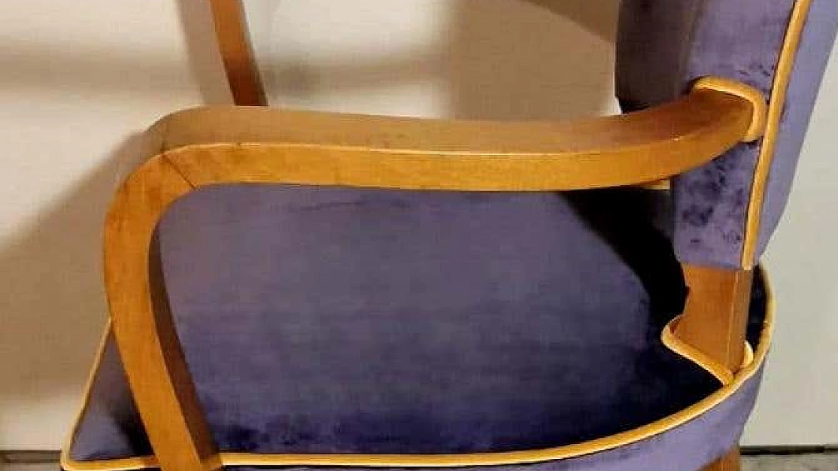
- the velvet seat cushion seen at [414, 364] z distance from camera (m): 1.3
